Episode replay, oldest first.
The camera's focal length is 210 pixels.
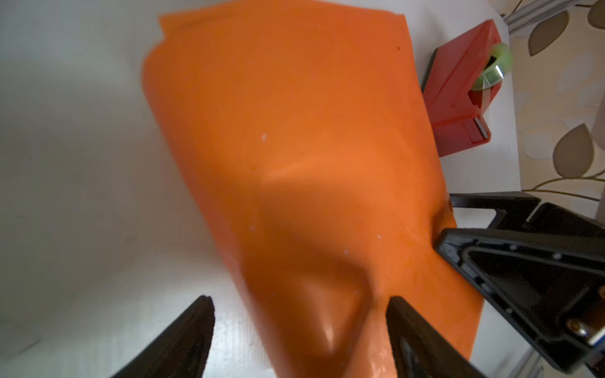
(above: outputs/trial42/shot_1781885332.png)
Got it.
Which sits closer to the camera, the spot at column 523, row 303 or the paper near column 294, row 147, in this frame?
The paper near column 294, row 147 is closer to the camera.

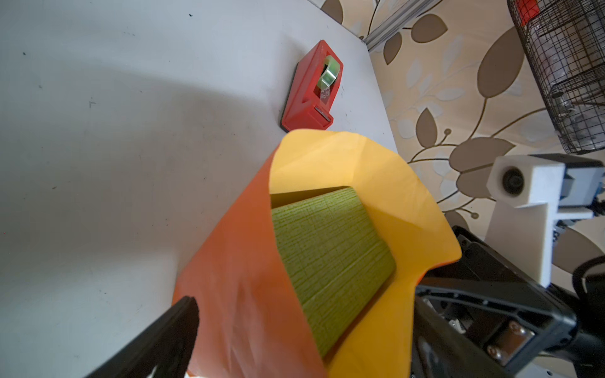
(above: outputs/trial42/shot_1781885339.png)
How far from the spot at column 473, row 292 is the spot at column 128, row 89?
I'd say 32.0 centimetres.

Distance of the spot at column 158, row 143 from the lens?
Close to 21.0 centimetres.

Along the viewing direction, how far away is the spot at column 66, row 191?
The depth is 16.0 centimetres.

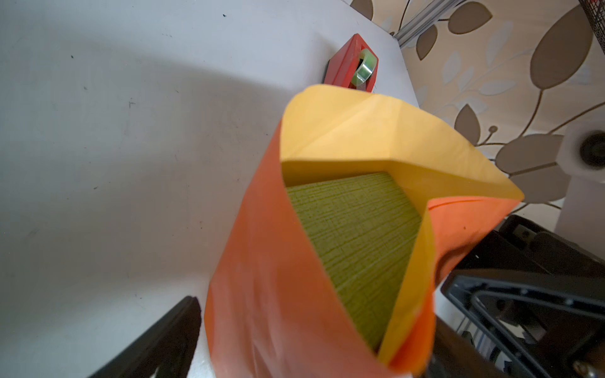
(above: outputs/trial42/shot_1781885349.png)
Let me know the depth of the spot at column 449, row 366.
The camera is 6.5 centimetres from the spot at column 449, row 366.

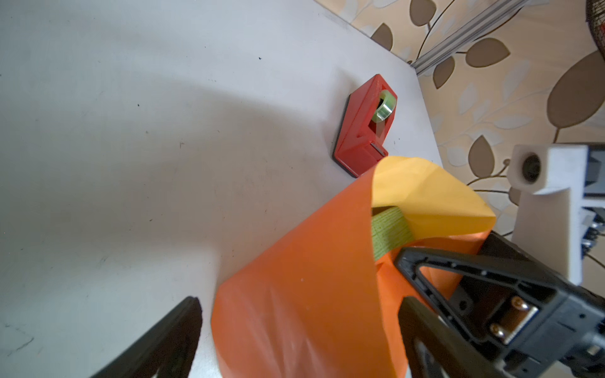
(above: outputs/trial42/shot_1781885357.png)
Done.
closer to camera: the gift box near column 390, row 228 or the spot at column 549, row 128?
The nearer one is the gift box near column 390, row 228.

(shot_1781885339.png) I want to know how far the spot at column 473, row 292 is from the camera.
Maybe 12.9 centimetres.

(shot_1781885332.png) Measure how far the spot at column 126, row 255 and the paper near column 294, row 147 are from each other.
Around 11.1 centimetres, point to point.

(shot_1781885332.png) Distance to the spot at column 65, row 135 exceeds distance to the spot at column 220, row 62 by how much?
The spot at column 65, row 135 is 2.7 centimetres farther back.

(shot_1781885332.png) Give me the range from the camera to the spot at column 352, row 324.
The depth is 9.6 centimetres.

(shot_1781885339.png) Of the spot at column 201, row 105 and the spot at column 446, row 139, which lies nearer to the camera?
I'd say the spot at column 201, row 105.

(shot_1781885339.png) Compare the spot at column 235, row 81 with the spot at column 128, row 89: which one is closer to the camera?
That's the spot at column 128, row 89.

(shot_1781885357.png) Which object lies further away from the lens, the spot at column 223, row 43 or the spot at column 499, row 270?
The spot at column 223, row 43 is the farther one.

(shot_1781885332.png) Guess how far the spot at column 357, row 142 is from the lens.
Somewhere near 9.8 centimetres.

